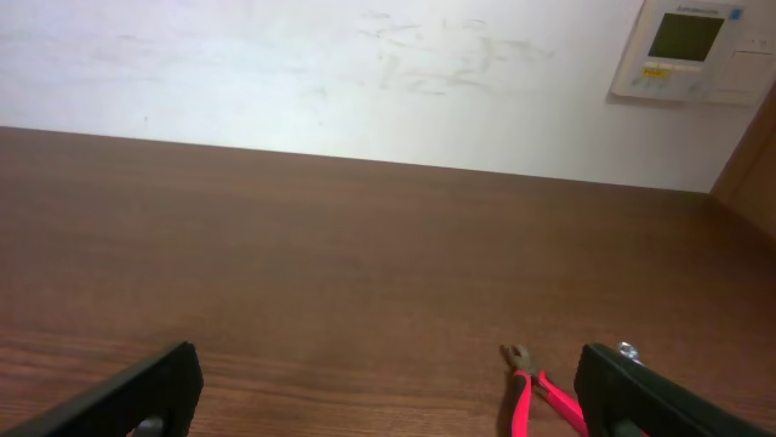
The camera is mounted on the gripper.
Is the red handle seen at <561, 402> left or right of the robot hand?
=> right
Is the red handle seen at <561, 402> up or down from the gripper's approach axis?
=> down
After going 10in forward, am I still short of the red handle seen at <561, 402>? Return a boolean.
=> false
